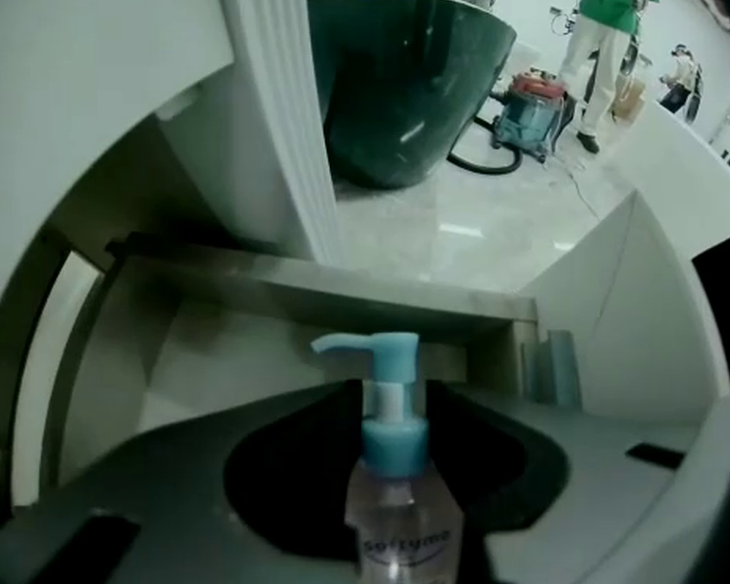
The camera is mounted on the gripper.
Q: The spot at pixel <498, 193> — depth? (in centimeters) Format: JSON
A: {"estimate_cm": 43.9}
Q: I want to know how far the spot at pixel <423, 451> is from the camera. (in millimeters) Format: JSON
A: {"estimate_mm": 94}
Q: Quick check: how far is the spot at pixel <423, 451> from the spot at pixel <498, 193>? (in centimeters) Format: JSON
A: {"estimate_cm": 51.9}
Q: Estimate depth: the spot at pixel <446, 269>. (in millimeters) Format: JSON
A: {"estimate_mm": 402}
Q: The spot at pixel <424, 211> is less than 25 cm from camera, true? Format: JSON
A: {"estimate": false}
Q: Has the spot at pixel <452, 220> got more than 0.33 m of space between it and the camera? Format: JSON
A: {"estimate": true}
